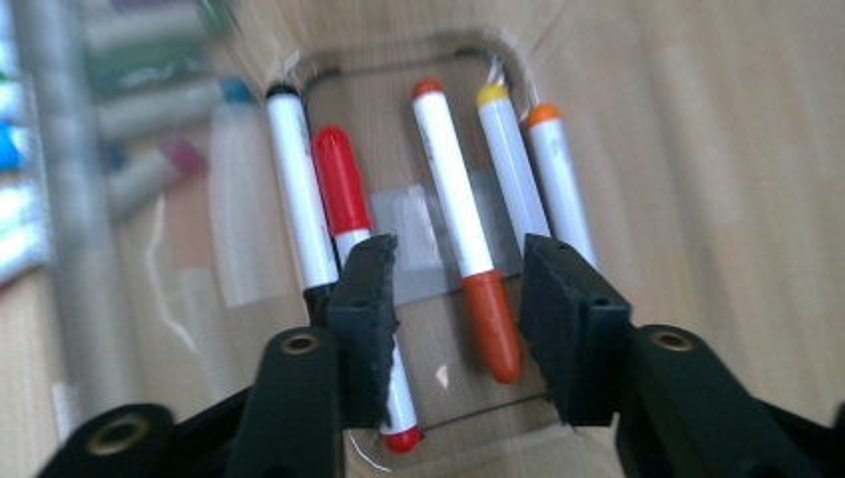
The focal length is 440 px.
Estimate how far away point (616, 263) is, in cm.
21.0
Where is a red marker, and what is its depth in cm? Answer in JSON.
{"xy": [339, 180], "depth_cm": 18.0}
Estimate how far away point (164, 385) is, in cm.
18.0
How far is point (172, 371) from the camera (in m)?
0.181
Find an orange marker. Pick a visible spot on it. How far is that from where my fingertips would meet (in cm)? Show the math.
Where the fingertips would meet: pixel (455, 264), depth ≈ 11.2 cm
Orange marker: pixel (483, 281), depth ≈ 18.5 cm
Ahead = object depth - fingertip depth = 18.5 - 11.2 = 7.3 cm
Right of the fingertips ≈ 1.7 cm
Down from the fingertips ≈ 1.2 cm
Straight-line distance = √(ahead² + right² + down²) = √(7.3² + 1.7² + 1.2²) = 7.6 cm
